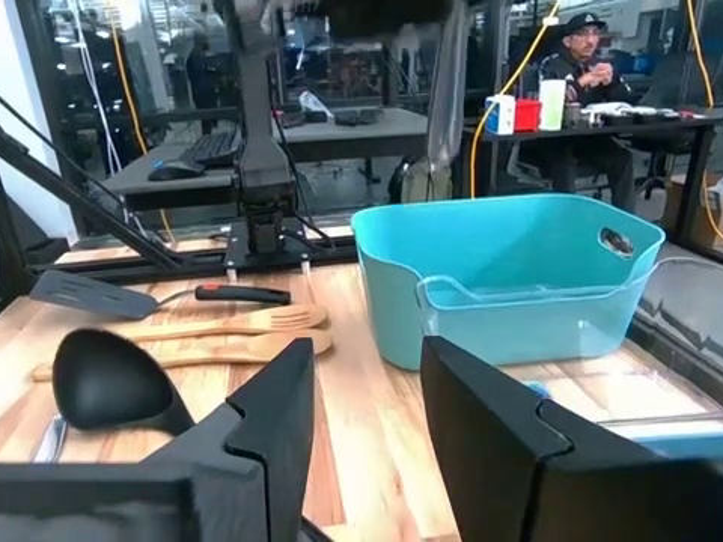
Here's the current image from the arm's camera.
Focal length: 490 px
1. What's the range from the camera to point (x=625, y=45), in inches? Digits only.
137.3
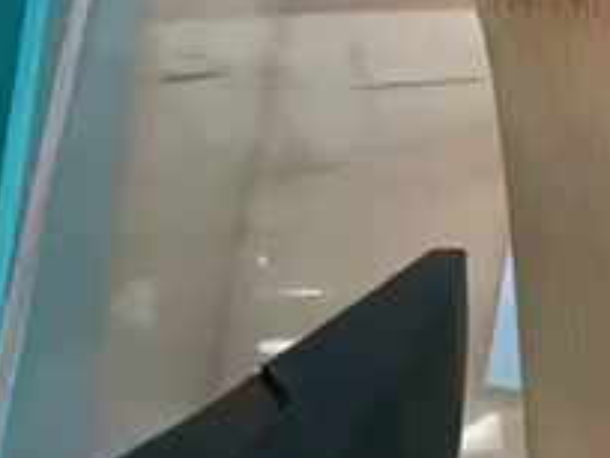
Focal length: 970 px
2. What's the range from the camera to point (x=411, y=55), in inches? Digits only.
8.0
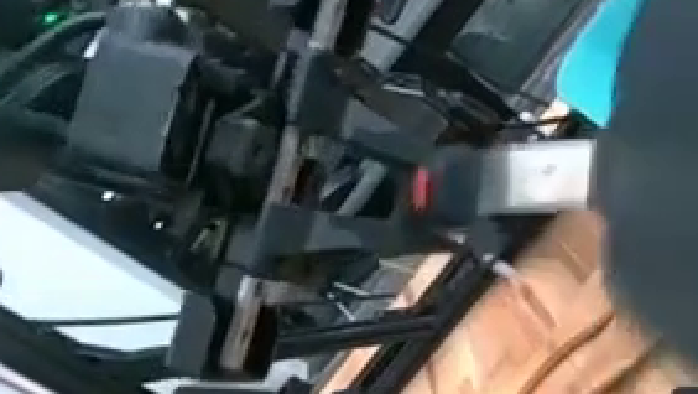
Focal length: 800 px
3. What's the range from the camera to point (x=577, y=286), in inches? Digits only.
23.2
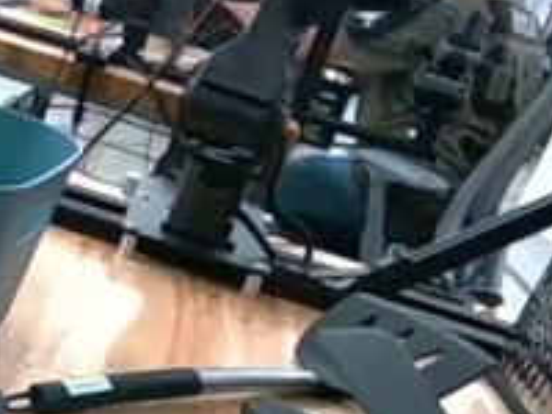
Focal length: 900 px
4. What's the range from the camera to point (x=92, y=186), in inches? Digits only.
33.2
